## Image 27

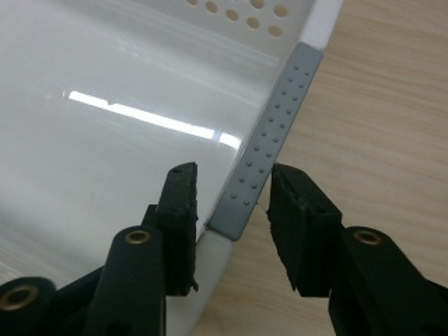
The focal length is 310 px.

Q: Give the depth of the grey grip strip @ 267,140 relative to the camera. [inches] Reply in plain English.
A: I'd estimate 3.9 inches.
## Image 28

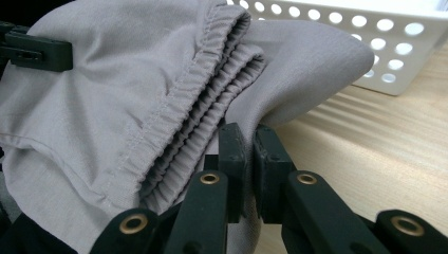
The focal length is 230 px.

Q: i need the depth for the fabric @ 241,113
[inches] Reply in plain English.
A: I'd say 4.4 inches.
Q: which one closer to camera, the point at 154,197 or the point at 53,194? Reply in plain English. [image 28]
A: The closer one is the point at 154,197.
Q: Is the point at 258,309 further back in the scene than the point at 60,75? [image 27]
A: no
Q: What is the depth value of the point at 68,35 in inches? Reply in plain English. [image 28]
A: Roughly 7.0 inches from the viewpoint.
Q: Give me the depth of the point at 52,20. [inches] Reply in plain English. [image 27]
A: Roughly 8.4 inches from the viewpoint.
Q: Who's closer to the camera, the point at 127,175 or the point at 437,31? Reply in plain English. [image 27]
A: Closer: the point at 127,175
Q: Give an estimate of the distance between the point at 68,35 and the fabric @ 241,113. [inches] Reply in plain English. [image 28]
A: Roughly 6.3 inches in a straight line.
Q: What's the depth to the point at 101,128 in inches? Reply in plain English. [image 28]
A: Looks like 7.0 inches.
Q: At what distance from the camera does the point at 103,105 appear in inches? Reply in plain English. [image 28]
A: Roughly 7.1 inches.
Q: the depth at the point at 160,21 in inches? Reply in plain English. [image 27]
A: It's 8.2 inches away.
